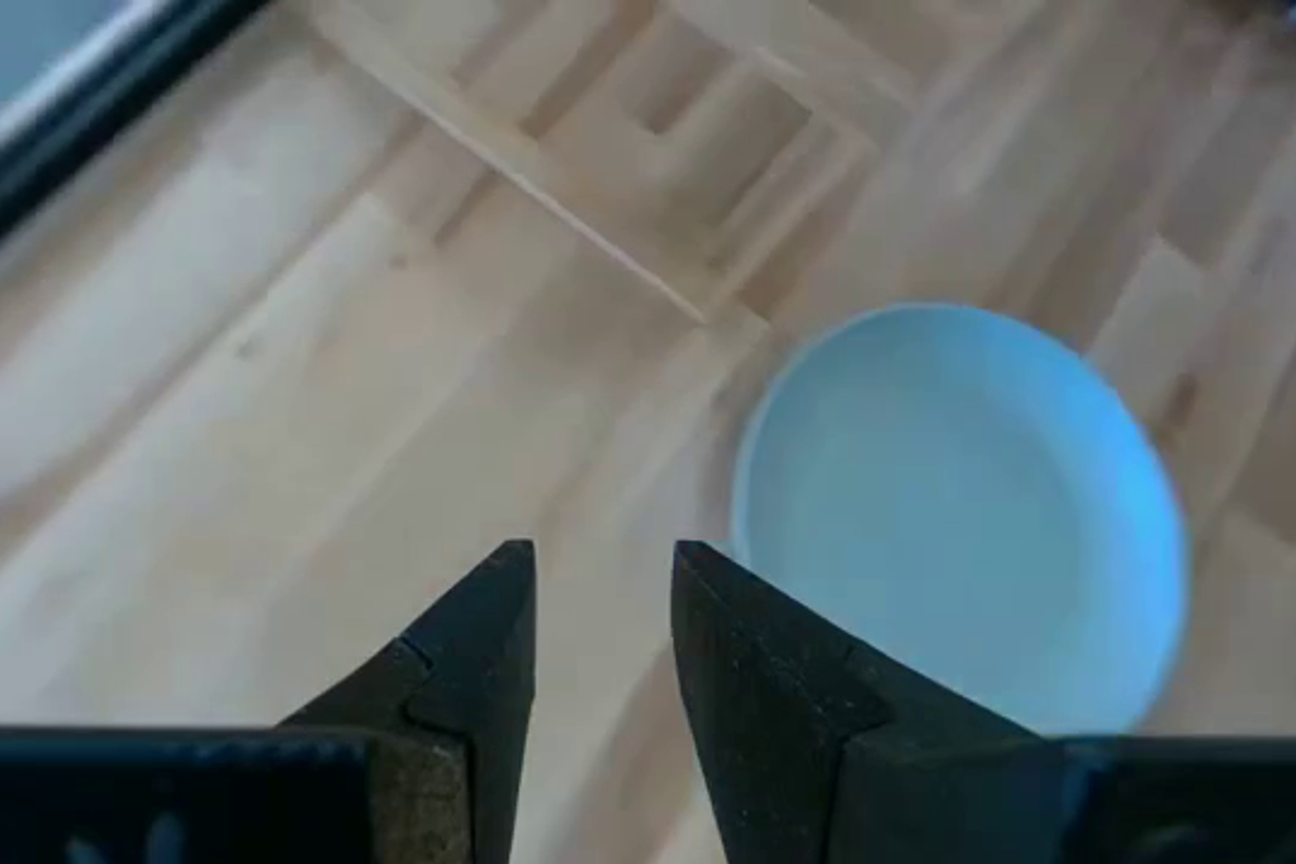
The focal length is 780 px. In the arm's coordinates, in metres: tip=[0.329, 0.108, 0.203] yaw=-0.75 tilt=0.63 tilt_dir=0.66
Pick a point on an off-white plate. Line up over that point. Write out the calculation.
Off-white plate: pixel (964, 505)
Spot straight below the gripper: (509, 633)
Offset right in the image ≈ 0.203 m
Offset up in the image ≈ 0.056 m
Image right, in the arm's axes = (cos(yaw), sin(yaw)) = (cos(-0.75), sin(-0.75)) = (0.732, -0.682)
Image up, in the arm's axes = (-sin(yaw), cos(yaw)) = (0.682, 0.732)
Move = offset right · image right + offset up · image up = 0.203 · (0.732, -0.682) + 0.056 · (0.682, 0.732) = (0.187, -0.097) m
Target = tip + move = (0.329, 0.108) + (0.187, -0.097) = (0.516, 0.011) m
Distance to move = √(0.187² + (-0.097)²) = 0.211 m
Lined up to begin with (within 0.02 m)? 0.211 ≥ 0.02, so no
